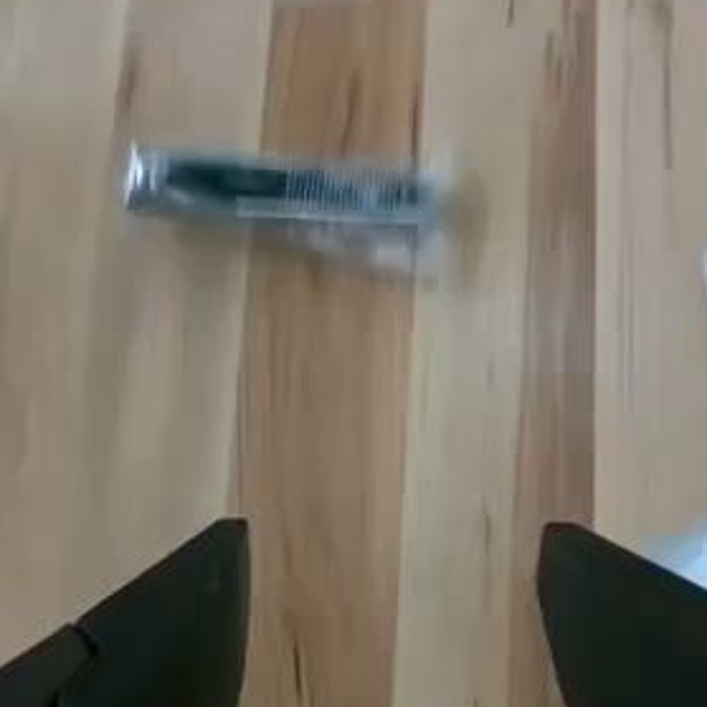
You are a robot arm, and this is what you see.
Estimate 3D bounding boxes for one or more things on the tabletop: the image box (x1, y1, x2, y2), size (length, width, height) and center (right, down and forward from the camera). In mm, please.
1. clear plastic wrapper: [124, 144, 456, 279], [81, 26, 16], [-17, -37, 212] mm

